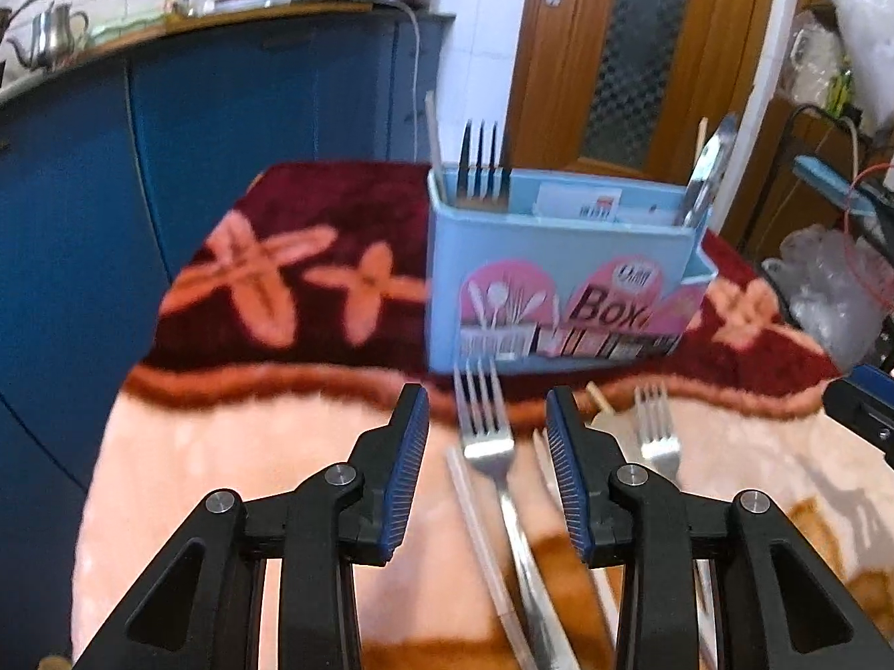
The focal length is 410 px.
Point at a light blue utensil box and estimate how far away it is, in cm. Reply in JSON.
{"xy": [527, 291], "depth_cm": 21.7}
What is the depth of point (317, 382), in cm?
21.6
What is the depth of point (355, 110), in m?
0.990
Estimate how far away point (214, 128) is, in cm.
55.4
